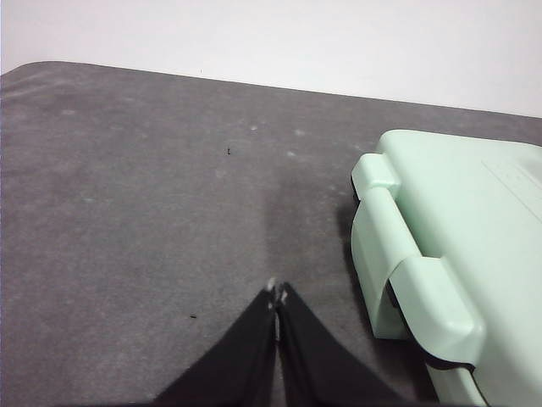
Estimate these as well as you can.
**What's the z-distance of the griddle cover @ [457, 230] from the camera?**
Approximately 220 millimeters.

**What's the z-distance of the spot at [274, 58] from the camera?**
Approximately 660 millimeters.

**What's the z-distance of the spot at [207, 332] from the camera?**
Approximately 242 millimeters.

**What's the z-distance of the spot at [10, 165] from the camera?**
Approximately 367 millimeters.

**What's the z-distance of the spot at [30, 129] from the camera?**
Approximately 434 millimeters.

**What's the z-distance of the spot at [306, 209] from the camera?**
Approximately 373 millimeters.

